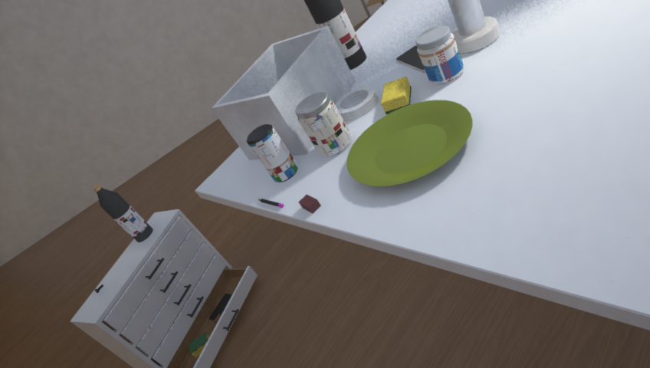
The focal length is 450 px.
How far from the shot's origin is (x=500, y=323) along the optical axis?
4.919ft

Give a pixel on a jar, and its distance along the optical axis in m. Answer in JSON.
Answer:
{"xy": [323, 124], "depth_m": 0.955}

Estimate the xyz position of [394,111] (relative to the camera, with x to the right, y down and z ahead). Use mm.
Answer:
(149, -156, 976)

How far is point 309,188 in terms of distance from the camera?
0.955 m

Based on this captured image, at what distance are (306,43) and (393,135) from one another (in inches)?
16.66

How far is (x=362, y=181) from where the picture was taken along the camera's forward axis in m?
0.844

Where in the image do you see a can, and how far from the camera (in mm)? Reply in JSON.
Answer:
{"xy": [272, 152], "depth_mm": 979}

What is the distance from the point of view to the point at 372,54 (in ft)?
4.375

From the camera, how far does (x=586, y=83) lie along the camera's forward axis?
0.786 m

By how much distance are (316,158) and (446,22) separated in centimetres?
56.5

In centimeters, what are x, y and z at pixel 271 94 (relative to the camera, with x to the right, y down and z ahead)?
(-11.6, -19.4, 98.6)

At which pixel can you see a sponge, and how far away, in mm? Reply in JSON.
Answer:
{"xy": [395, 95], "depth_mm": 1008}

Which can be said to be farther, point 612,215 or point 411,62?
point 411,62

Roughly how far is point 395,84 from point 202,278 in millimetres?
1502

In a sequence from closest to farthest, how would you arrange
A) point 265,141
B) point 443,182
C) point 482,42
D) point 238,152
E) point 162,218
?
point 443,182 → point 265,141 → point 482,42 → point 238,152 → point 162,218

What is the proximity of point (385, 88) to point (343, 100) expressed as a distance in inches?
5.06

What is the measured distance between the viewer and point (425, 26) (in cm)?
129.7

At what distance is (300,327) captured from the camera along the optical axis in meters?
1.897

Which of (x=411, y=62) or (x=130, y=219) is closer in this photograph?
(x=411, y=62)

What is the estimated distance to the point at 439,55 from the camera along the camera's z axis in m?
0.964
